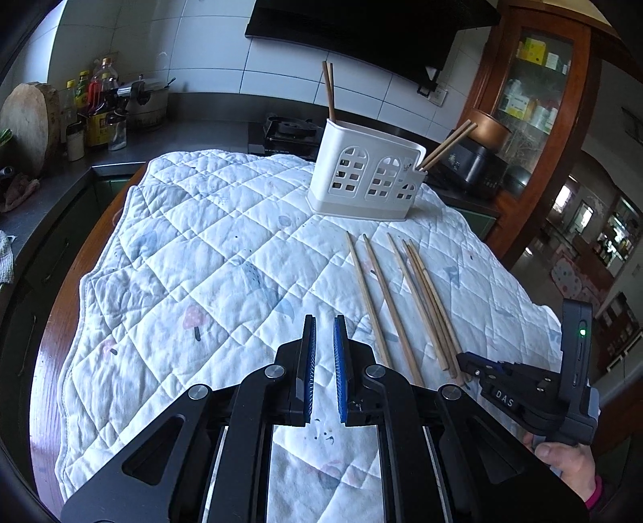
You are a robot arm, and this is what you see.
I need to know which of the surface at (325,205) and the white quilted cloth at (193,250) is farther from the camera.
the surface at (325,205)

Need depth of the surface at (363,316) from the camera.
26 cm

Looking at this photo, what's the depth of the surface at (345,433)?
16 cm

In this picture, how far from the camera is the surface at (303,149)?
72 cm

Say the depth of the surface at (522,331).
31 cm

Guess how far the surface at (250,188) is from the lens.
41 cm

distance camera the surface at (308,357)
9 cm

